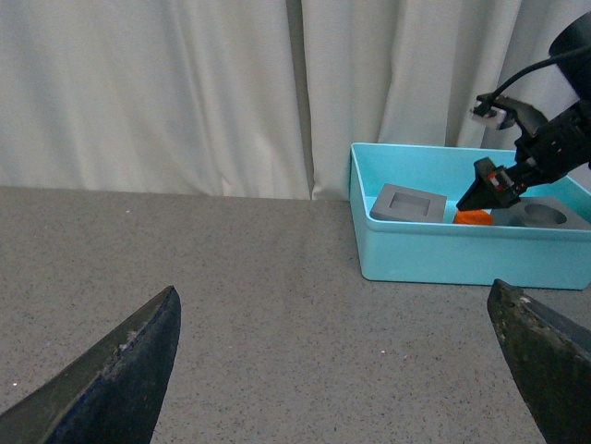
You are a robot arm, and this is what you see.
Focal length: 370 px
the box seen at [401, 252] fingertip range:
0.37m
fingertip plane to the square-recess cube seen at [404, 203]:
0.38m
the square-recess cube seen at [404, 203] lateral side:
Right
